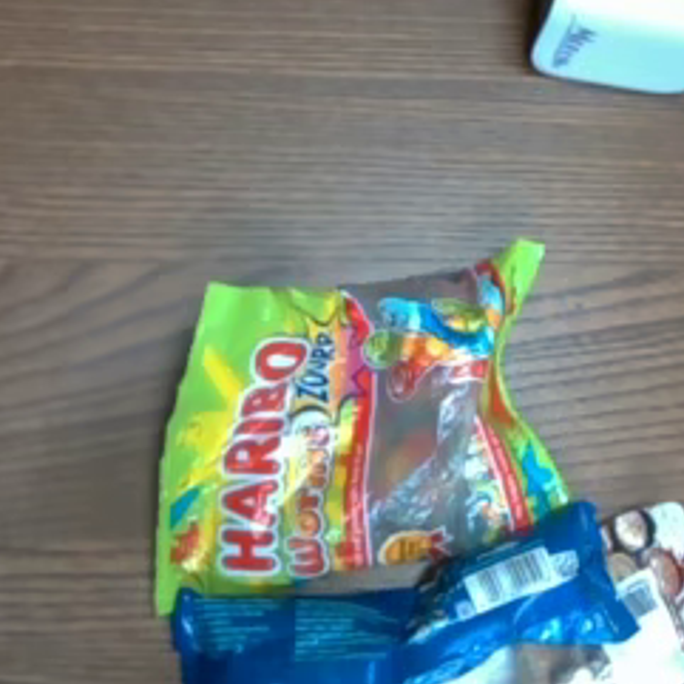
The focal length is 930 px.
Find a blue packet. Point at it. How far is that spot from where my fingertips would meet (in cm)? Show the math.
Where the fingertips would meet: pixel (424, 660), depth ~ 9.5 cm
Blue packet: pixel (290, 657), depth ~ 36.2 cm
Forward = object depth - fingertip depth = 36.2 - 9.5 = 26.7 cm
Right of the fingertips ~ -5.5 cm
Down from the fingertips ~ 9.3 cm
Straight-line distance = sqrt(forward**2 + right**2 + down**2) = sqrt(26.7**2 + (-5.5)**2 + 9.3**2) = 28.8 cm
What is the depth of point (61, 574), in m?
0.38
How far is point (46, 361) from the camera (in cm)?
39.4
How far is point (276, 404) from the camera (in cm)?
38.7
